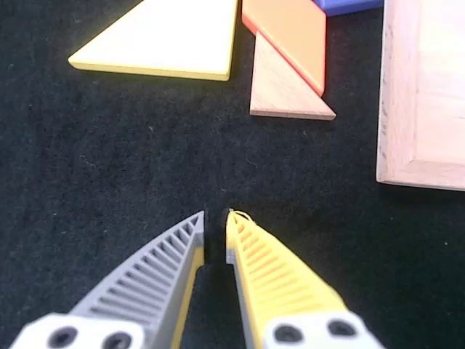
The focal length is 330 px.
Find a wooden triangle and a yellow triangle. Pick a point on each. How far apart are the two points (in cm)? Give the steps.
Wooden triangle: pixel (282, 90), depth ~ 13.7 cm
Yellow triangle: pixel (171, 37), depth ~ 14.2 cm
Gap across the image ~ 5.3 cm
Depth gap = 14.2 - 13.7 = 0.5 cm
Total distance = sqrt(gap across the image**2 + depth gap**2) = sqrt(5.3**2 + 0.5**2) = 5.3 cm
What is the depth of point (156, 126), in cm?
13.7
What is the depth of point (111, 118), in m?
0.14
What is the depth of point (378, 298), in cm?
12.4
